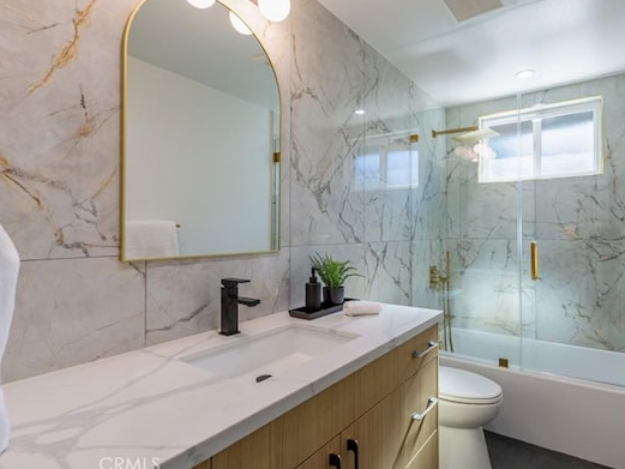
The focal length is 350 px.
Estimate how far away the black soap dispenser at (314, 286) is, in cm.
152.5
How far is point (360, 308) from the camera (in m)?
1.518
